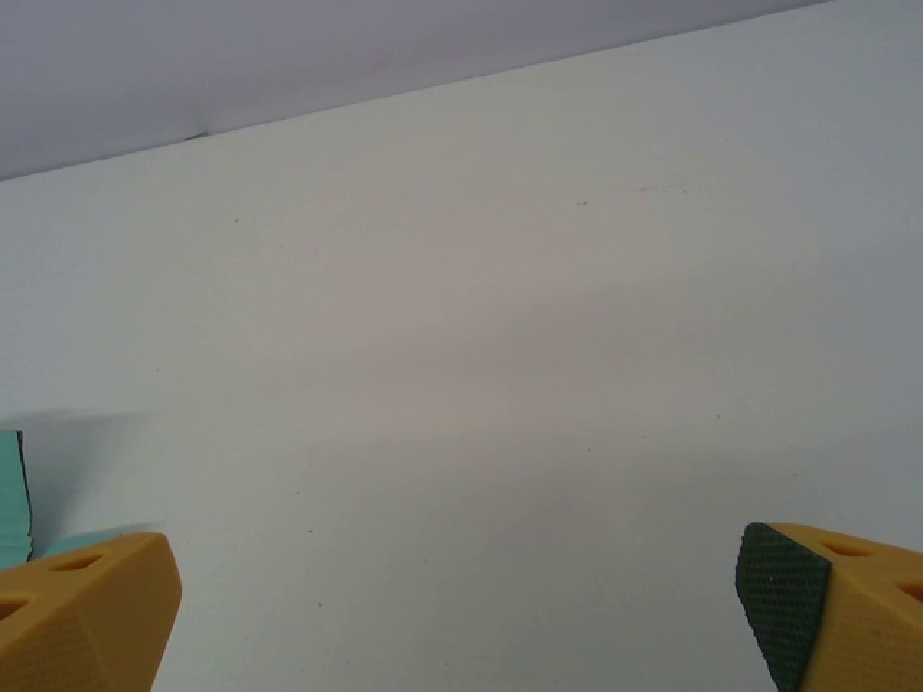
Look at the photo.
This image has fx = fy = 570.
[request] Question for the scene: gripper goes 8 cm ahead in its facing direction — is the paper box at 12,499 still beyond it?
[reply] Yes
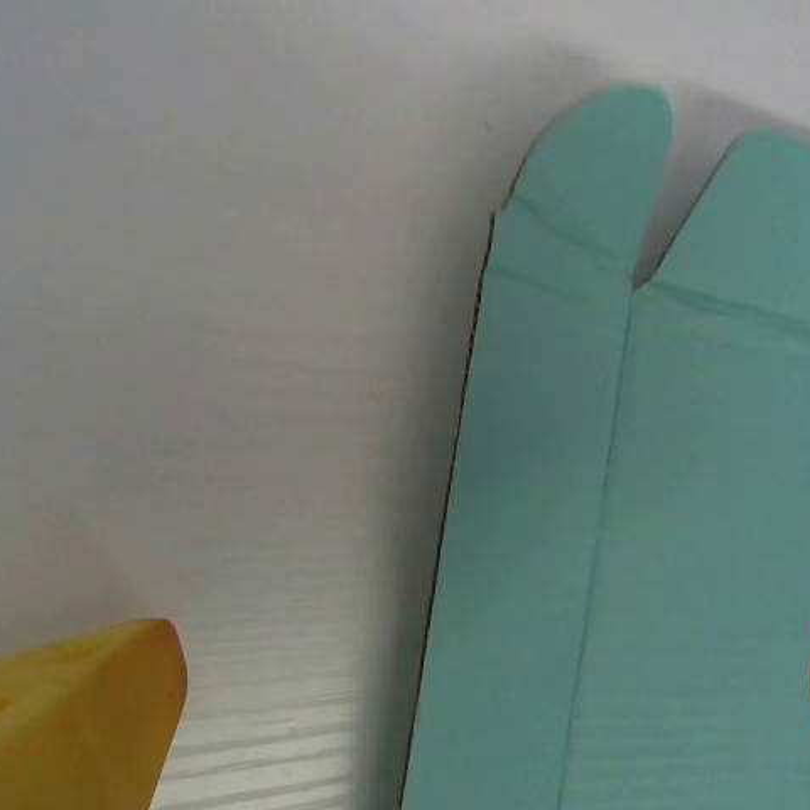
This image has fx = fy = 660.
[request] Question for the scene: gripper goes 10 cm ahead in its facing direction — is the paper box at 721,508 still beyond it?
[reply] No
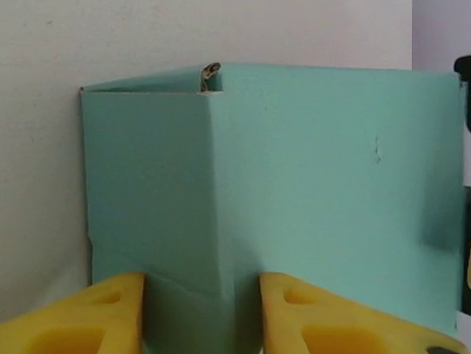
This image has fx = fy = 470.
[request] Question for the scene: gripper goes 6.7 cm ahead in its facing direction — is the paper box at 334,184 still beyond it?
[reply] No
